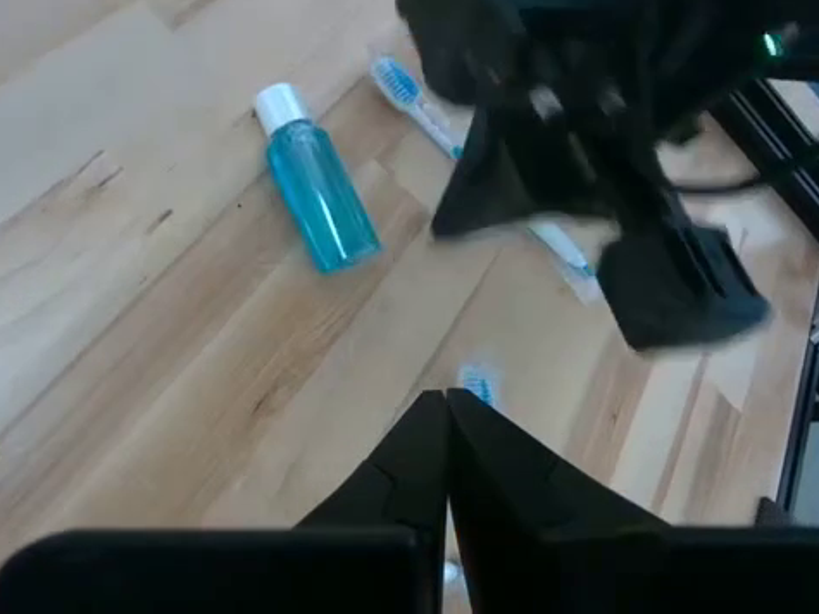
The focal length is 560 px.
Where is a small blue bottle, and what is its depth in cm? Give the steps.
Position in the image: (309, 171)
Edge pixels: (268, 89), (353, 265)
Span in the image = sqrt((353 - 268)^2 + (265 - 89)^2) = 195 px
Physical span: about 9.2 cm
Depth = focal length * physical span / span in the image = 560 * 9.2 / 195 = 26.4 cm
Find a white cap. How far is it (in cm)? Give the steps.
Position in the image: (278, 104)
Edge pixels: (257, 116), (298, 98)
Span in the image = sqrt((298 - 257)^2 + (116 - 98)^2) = 45 px
Physical span: about 2.1 cm
Depth = focal length * physical span / span in the image = 560 * 2.1 / 45 = 26.1 cm
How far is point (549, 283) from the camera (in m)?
0.339
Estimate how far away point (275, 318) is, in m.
0.253
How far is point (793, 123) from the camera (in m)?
0.500
